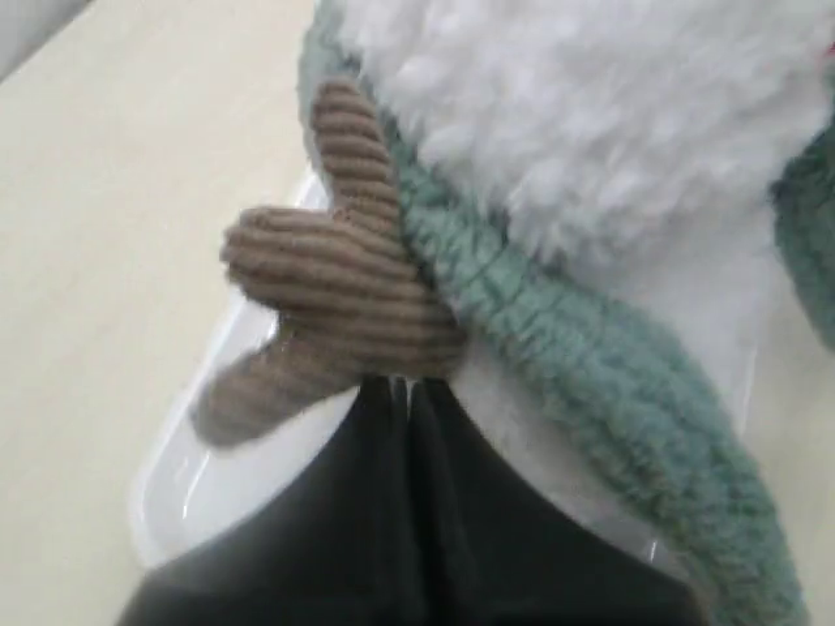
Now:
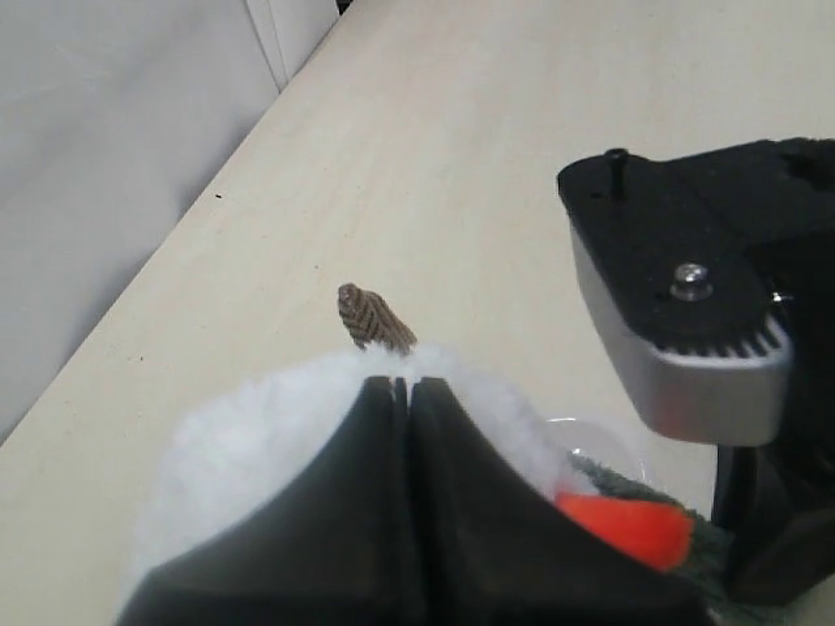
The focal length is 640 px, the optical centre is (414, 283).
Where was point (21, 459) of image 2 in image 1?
[119, 21]
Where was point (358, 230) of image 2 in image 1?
out of view
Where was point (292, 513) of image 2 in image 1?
on the gripper
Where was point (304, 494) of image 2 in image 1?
on the gripper
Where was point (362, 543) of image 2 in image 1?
on the gripper
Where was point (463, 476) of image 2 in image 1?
on the gripper
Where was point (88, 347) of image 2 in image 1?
out of view
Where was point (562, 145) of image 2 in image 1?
out of view
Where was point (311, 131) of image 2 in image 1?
out of view
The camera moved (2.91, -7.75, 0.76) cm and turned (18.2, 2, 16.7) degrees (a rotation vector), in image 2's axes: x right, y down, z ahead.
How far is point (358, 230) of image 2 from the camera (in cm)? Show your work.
Same point in image 1: out of view, so can't triangulate
Estimated depth: about 46.0 cm
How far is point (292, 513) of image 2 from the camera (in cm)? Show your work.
Same point in image 1: it moves with the camera, so can't triangulate
Estimated depth: about 7.0 cm
